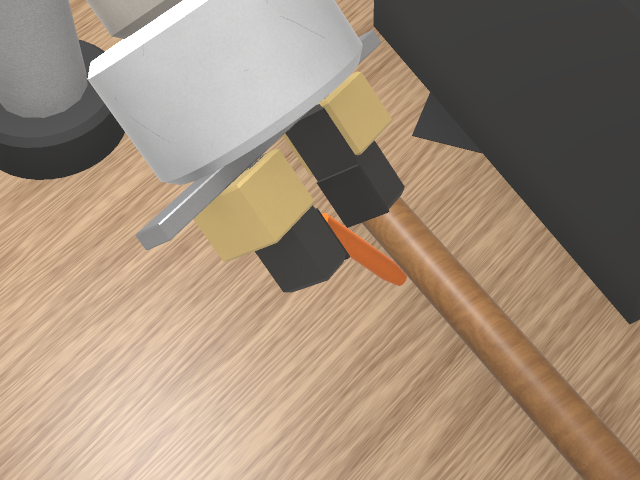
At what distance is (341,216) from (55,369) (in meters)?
0.239

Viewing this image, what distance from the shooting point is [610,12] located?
50.0 centimetres

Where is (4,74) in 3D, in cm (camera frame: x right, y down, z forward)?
(-16.9, -8.8, 61.8)

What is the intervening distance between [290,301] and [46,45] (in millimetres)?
185

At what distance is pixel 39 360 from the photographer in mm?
586

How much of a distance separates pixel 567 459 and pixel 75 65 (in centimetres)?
33.3

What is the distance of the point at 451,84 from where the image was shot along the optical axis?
667mm

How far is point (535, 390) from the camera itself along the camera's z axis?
0.544 metres

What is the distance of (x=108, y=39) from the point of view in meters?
0.730

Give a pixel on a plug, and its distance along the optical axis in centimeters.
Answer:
(367,254), 39.0 centimeters

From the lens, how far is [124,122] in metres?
0.358

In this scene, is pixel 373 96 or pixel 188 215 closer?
pixel 188 215

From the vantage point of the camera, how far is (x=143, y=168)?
0.664m

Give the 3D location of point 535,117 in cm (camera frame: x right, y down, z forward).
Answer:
(11.1, -6.3, 59.5)

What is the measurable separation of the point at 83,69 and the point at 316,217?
321 millimetres

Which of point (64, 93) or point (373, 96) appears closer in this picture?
point (373, 96)

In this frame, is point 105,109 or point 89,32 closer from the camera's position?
point 105,109

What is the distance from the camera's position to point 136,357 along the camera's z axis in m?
0.586
